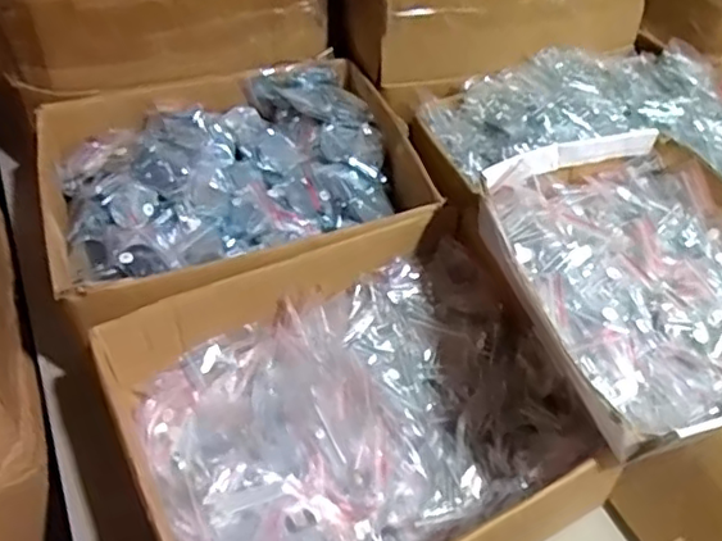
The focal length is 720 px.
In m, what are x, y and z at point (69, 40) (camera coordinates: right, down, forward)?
(-0.261, -0.207, 0.665)

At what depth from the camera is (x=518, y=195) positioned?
551 millimetres

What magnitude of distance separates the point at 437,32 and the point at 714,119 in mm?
271

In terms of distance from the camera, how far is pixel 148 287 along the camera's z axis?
545 mm

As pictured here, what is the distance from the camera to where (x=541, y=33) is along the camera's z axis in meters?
0.732

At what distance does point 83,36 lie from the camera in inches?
26.17

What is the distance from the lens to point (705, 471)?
483 mm

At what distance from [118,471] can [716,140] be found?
712 mm

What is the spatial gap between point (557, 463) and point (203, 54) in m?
0.499

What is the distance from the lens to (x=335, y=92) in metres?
0.719

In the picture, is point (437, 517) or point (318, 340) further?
point (318, 340)

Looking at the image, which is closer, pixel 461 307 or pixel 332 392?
pixel 332 392

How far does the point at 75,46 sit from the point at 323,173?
0.820 ft

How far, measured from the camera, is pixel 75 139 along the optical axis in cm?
71.6

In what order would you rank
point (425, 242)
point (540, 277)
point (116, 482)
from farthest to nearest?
1. point (116, 482)
2. point (425, 242)
3. point (540, 277)

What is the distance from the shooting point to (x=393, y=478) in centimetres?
53.3

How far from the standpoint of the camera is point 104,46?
67.8 centimetres

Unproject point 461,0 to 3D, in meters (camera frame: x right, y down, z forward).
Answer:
(0.095, -0.257, 0.681)

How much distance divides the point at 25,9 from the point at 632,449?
0.605 metres

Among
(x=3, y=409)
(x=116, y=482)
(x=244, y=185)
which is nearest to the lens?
(x=3, y=409)

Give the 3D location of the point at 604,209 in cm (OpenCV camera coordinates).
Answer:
(19.0, -4.8, 55.2)

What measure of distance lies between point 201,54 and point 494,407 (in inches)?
17.15

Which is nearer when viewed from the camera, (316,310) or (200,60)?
(316,310)
